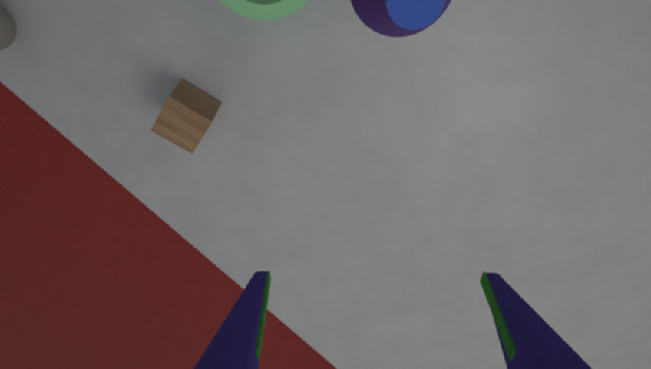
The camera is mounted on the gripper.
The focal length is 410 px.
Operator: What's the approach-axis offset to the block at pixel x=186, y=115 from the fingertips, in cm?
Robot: The block at pixel x=186, y=115: 25.5cm.
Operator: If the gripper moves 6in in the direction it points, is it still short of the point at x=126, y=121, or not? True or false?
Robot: true
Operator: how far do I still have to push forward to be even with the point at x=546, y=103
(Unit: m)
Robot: 0.297m more.
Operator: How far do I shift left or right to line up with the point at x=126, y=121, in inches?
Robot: It comes to 9.0in to the left.
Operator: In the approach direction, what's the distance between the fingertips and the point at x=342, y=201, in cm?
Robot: 29.7cm forward.
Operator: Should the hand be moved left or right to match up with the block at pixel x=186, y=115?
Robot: My answer: left.
